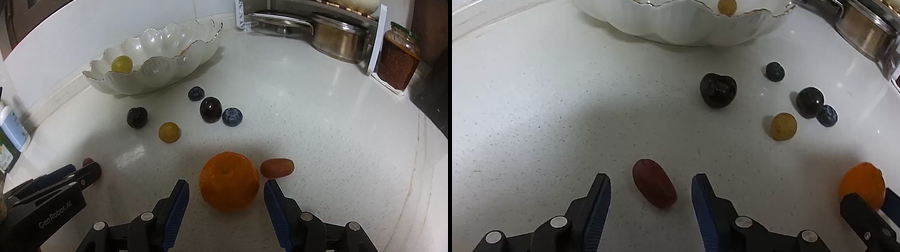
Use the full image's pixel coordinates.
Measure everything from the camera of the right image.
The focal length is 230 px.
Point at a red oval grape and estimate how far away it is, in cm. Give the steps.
Location: (654, 183)
Opposite edges: (638, 160), (669, 207)
Span in the image = sqrt((669 - 638)^2 + (207 - 160)^2) = 56 px
True span: about 3.3 cm
Distance = focal length * true span / span in the image = 230 * 3.3 / 56 = 13.6 cm
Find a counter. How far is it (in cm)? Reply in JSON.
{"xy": [504, 99], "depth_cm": 17.3}
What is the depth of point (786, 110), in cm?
18.6
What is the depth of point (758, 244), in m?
0.062
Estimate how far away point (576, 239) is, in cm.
7.0
